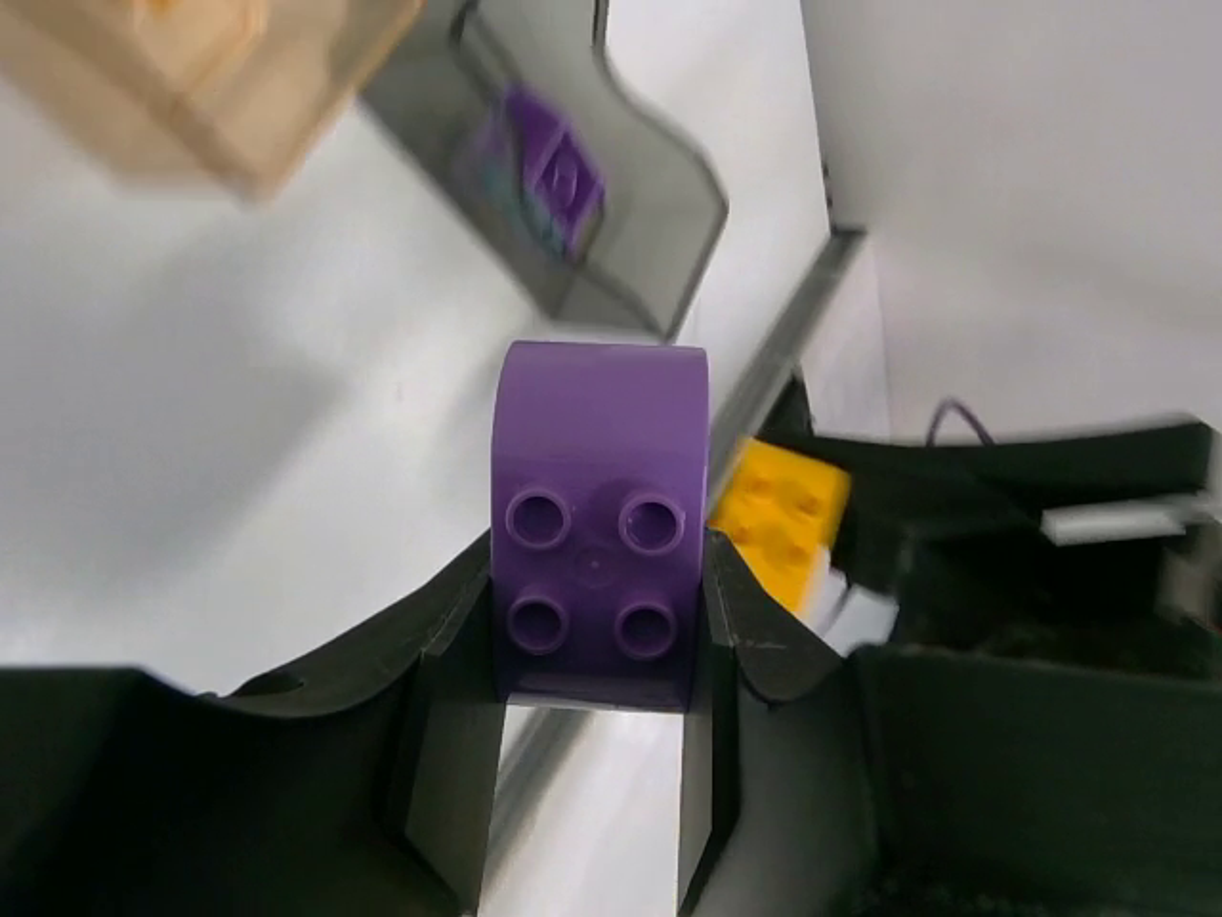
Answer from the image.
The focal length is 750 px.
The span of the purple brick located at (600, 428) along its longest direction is 5.8 cm.
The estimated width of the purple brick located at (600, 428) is 3.2 cm.
